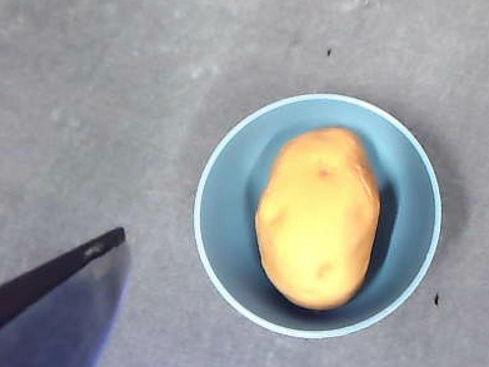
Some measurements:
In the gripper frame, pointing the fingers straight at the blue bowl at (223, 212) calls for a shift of 2.0in to the left and 2.5in down.
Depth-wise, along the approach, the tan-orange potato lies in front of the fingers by 4.6in.
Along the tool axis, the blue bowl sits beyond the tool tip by 5.1in.
